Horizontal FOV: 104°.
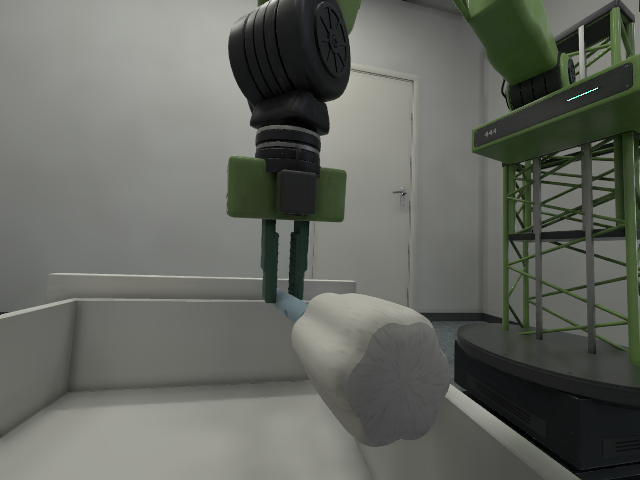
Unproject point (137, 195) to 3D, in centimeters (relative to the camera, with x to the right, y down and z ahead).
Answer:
(-122.5, -29.9, 167.9)

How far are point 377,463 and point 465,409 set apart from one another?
5.18 inches

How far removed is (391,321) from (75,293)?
1.379ft

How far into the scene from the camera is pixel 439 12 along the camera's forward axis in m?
2.206

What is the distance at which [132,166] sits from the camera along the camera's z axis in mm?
1682

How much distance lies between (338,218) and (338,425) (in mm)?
224

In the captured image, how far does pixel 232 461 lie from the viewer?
219mm

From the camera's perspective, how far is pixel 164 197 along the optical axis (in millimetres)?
1709

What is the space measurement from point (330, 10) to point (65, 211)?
7.034 feet

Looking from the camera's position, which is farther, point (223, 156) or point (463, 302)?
point (463, 302)

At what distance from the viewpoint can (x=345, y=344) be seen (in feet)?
0.290

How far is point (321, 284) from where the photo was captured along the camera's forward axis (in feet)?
1.272

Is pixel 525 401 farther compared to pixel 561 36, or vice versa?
pixel 561 36

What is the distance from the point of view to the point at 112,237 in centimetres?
163.8

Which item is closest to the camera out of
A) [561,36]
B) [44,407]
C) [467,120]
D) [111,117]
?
[44,407]

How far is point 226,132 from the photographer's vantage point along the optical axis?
1809 millimetres

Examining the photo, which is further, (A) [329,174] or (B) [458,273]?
(B) [458,273]

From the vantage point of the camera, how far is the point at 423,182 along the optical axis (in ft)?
6.854

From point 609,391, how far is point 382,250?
4.923ft

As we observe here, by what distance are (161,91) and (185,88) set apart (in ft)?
0.520

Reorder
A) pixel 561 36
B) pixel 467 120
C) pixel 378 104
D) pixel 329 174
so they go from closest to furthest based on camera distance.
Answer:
pixel 329 174, pixel 561 36, pixel 378 104, pixel 467 120

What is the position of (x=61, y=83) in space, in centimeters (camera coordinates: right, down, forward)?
(-168.3, -101.9, 162.9)

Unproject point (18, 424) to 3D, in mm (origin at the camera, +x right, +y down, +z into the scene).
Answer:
(-301, 184, 249)
